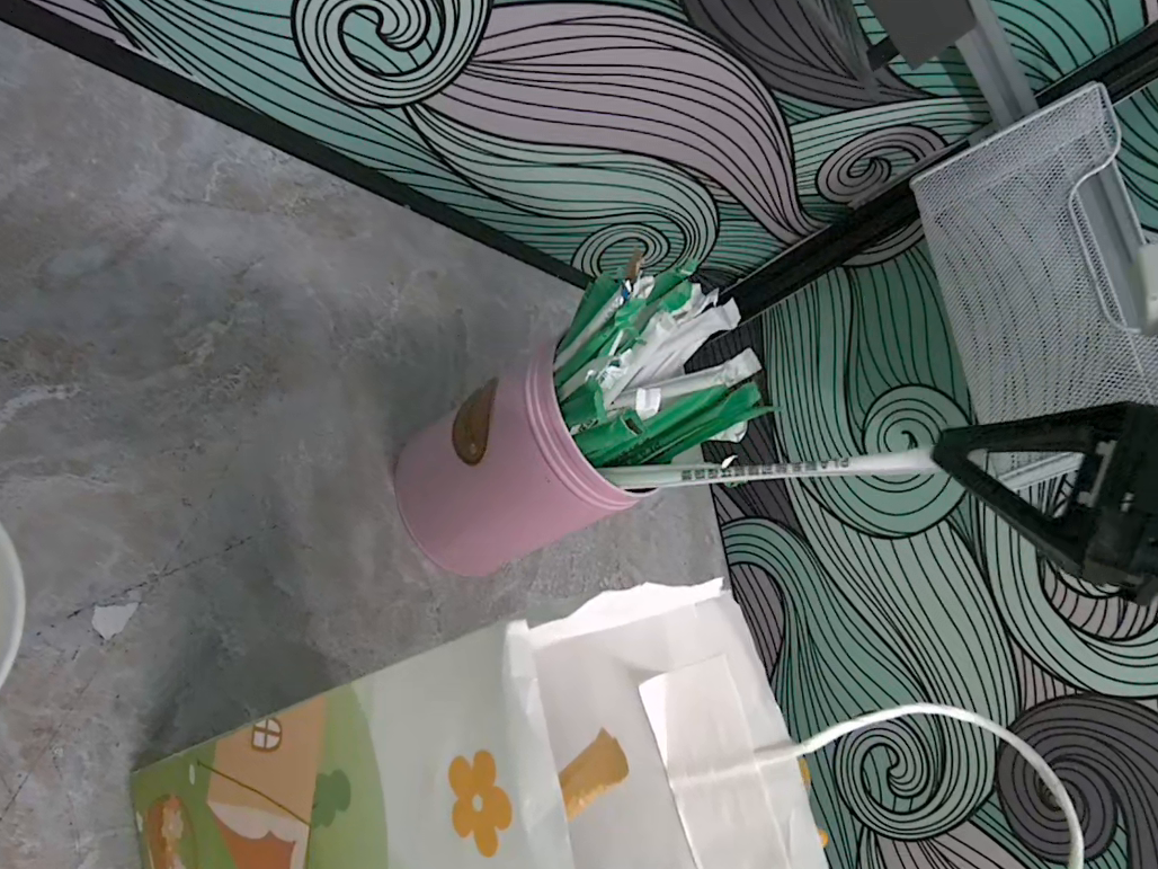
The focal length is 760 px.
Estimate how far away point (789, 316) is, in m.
0.862
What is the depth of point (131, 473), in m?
0.389
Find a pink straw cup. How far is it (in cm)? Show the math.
Pixel: (495, 476)
Opposite edges: (459, 407), (546, 543)
Span in the image = √((546 − 459)² + (543 − 407)²) = 161 px
Physical span ≈ 9.5 cm
Depth = focal length × physical span / span in the image = 760 × 9.5 / 161 = 44.8 cm
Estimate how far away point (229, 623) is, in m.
0.401
